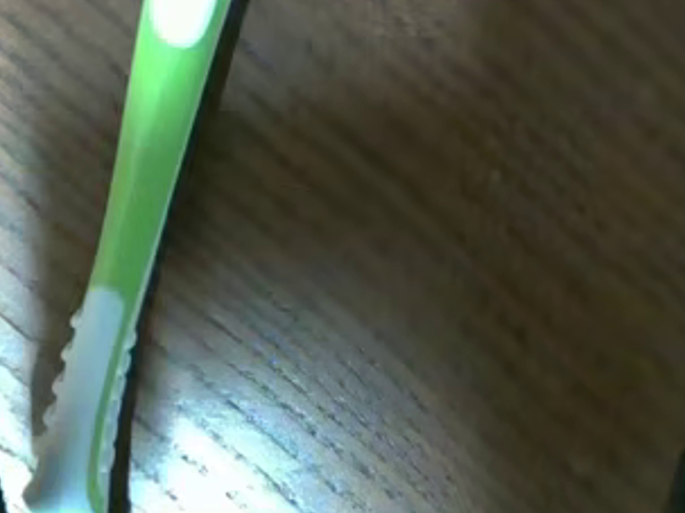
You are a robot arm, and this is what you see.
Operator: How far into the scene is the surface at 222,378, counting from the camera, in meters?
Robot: ~0.105 m
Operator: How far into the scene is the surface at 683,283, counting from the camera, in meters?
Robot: ~0.100 m
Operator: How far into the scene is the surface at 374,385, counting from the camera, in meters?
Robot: ~0.105 m
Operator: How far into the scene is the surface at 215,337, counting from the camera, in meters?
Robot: ~0.104 m
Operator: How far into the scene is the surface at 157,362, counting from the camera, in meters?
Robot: ~0.104 m
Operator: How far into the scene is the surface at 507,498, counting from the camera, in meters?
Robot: ~0.108 m
